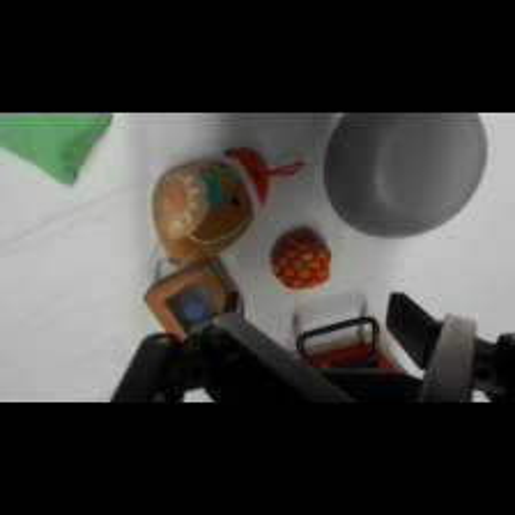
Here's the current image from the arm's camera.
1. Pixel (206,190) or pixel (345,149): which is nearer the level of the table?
pixel (345,149)
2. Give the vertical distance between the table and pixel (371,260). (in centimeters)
0.0
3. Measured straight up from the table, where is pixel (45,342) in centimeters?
0.0
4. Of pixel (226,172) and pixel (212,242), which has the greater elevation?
pixel (212,242)
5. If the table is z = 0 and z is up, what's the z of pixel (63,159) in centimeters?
2.5
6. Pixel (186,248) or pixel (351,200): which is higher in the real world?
pixel (186,248)
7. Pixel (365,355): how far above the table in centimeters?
2.3
